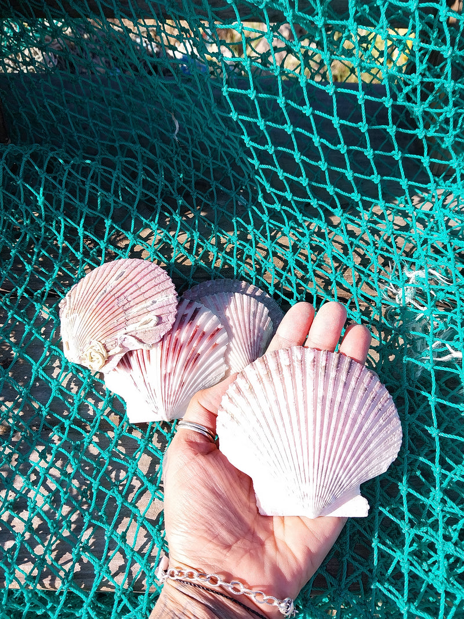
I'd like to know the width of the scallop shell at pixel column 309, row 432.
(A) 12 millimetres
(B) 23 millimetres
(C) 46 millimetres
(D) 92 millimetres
(D) 92 millimetres
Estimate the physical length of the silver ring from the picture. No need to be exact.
21 millimetres
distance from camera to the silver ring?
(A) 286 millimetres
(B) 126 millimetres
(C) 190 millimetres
(A) 286 millimetres
